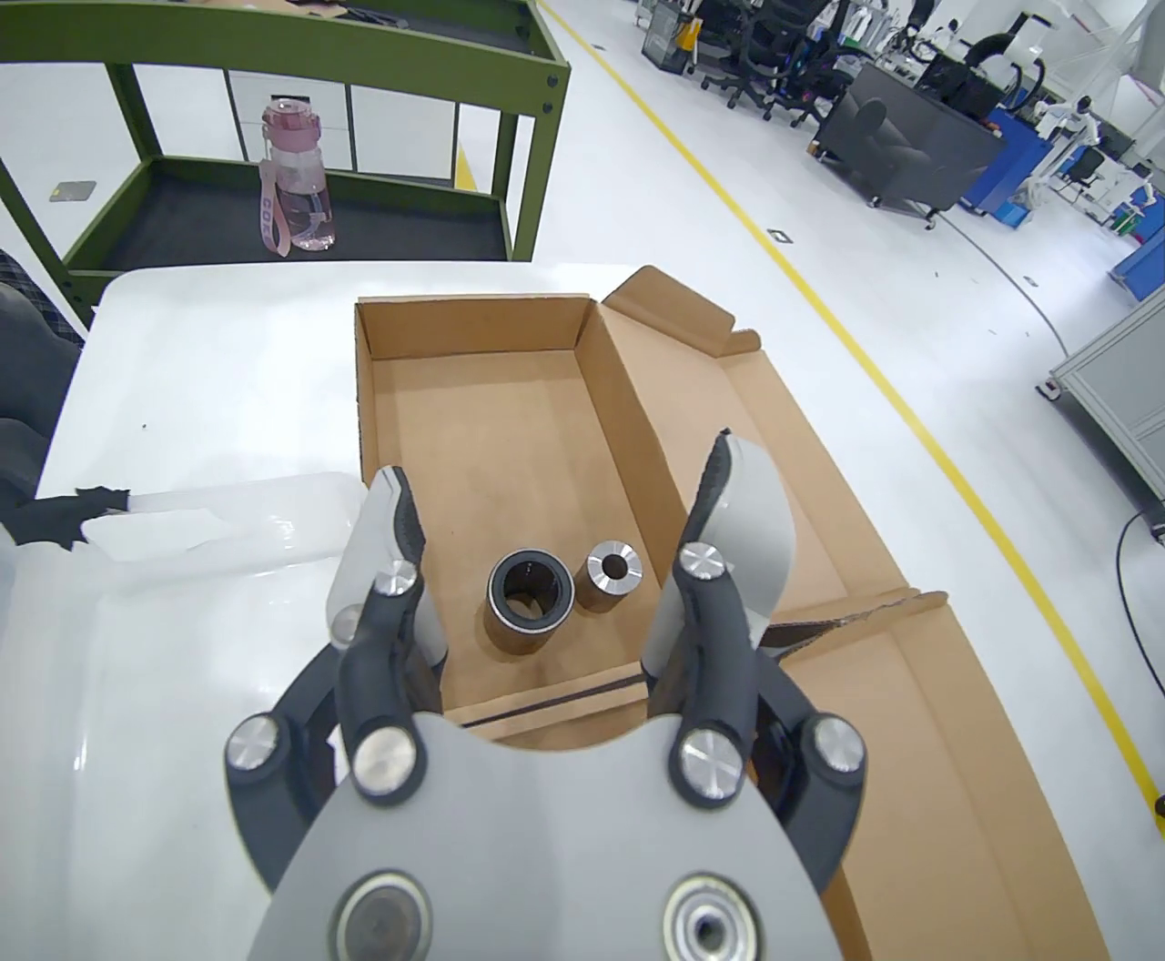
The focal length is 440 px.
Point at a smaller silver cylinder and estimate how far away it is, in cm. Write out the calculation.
Location: (608, 575)
Opposite edges: (586, 557), (625, 595)
Apparent size = √((625 − 586)² + (595 − 557)²) = 54 px
Actual size ≈ 3.6 cm
Distance from the camera = focal length × actual size ÷ apparent size = 440 × 3.6 ÷ 54 = 29.3 cm
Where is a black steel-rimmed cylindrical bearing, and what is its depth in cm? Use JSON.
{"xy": [528, 589], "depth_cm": 29.2}
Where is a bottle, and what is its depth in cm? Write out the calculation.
Location: (293, 165)
Opposite edges: (280, 99), (300, 247)
Apparent size = √((300 − 280)² + (247 − 99)²) = 149 px
Actual size ≈ 21.5 cm
Distance from the camera = focal length × actual size ÷ apparent size = 440 × 21.5 ÷ 149 = 63.5 cm
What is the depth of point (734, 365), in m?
0.53
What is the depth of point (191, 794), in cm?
23.0
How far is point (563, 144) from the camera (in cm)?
215.4
